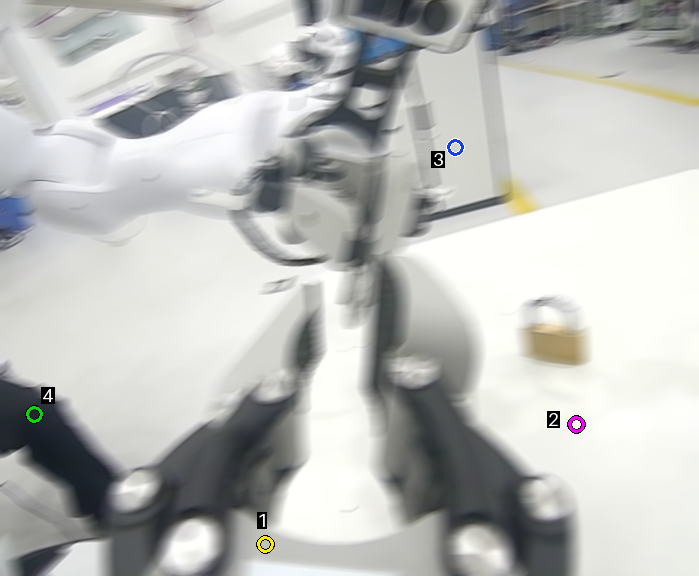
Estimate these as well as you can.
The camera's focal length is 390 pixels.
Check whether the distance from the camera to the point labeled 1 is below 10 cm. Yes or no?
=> yes
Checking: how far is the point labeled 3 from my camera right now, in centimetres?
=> ~206.3 cm
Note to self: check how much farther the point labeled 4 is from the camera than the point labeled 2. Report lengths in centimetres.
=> ~71.3 cm
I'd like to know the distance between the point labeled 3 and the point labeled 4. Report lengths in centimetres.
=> ~208.9 cm
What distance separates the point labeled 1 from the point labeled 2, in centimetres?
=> ~28.7 cm
